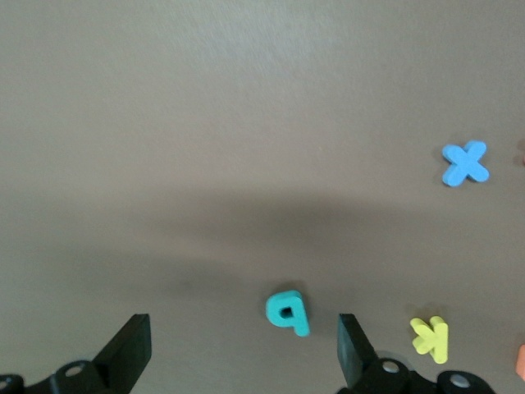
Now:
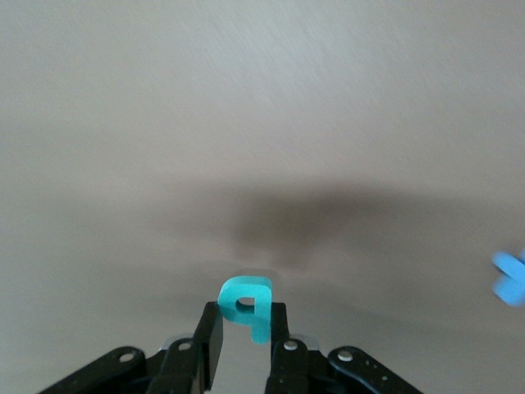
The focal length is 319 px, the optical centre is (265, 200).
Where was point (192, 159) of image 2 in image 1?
[182, 53]
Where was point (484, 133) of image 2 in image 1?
[433, 35]
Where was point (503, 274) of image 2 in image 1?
[446, 162]
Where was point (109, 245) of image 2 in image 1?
[99, 138]
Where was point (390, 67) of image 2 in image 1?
out of view
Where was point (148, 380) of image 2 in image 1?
on the gripper
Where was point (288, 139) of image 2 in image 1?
[269, 36]
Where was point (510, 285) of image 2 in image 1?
[451, 170]
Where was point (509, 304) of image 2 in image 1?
[450, 189]
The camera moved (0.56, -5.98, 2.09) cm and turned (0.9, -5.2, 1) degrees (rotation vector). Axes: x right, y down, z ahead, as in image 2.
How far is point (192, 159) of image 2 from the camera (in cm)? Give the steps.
Match in image 1: (182, 53)
Lens distortion: small
With the camera's turn undone = (182, 53) rotated by (-0.9, 5.2, -1) degrees = (210, 63)
Disparity in y = 63 - 159 = -96 px
Pixels from centre = 63 - 200 = -137 px
Depth = (focal length × move down - pixels from centre × move ahead) / disparity = (319 × (-5.98) - (-137) × 2.09) / (-96) = (-1907.62 - (-286.33)) / (-96) = -1621.29 / (-96) = 16.9 cm
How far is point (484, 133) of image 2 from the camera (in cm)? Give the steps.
Match in image 1: (433, 35)
Lens distortion: small
With the camera's turn undone = (433, 35) rotated by (-0.9, 5.2, -1) degrees = (467, 29)
Disparity in y = 29 - 133 = -104 px
Pixels from centre = 29 - 200 = -171 px
Depth = (focal length × move down - pixels from centre × move ahead) / disparity = (319 × (-5.98) - (-171) × 2.09) / (-104) = (-1907.62 - (-357.39)) / (-104) = -1550.23 / (-104) = 14.9 cm
